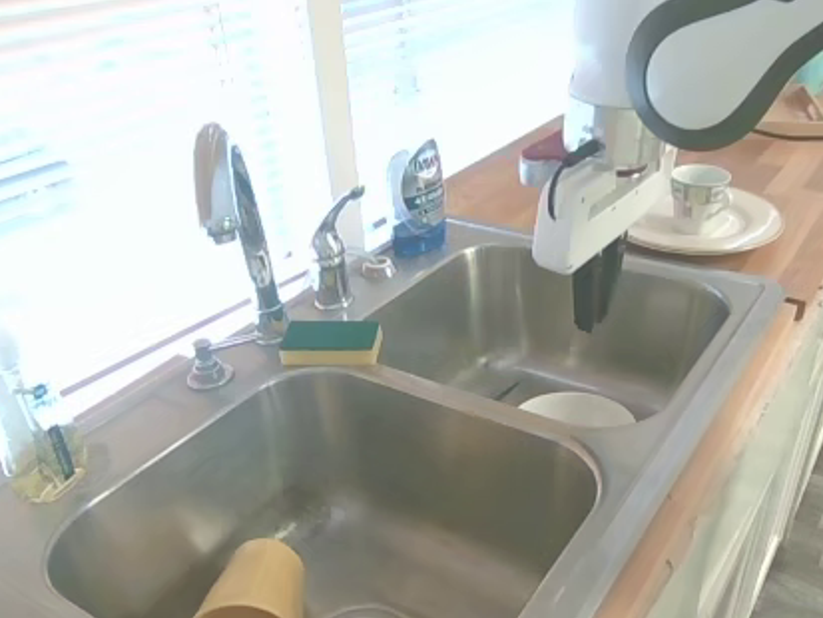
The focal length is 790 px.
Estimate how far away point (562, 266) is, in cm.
64.6
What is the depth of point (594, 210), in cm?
65.4
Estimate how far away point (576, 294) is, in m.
0.74
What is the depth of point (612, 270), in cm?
75.1
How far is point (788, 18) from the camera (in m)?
0.47
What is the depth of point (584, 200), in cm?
62.5
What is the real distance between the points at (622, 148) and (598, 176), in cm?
3.0
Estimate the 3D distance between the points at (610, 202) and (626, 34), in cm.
13.7
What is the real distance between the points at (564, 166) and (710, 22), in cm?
15.8
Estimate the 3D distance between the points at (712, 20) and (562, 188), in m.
0.17
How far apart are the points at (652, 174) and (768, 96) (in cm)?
23.6
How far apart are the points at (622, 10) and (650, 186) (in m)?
0.19
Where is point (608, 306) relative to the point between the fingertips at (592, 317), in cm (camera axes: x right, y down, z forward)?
1.5, -1.2, -0.3
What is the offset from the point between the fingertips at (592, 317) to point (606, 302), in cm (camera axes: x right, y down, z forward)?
1.3, -1.5, -0.4
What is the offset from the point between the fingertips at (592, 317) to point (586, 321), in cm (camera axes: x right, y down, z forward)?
-0.9, 0.5, -2.0
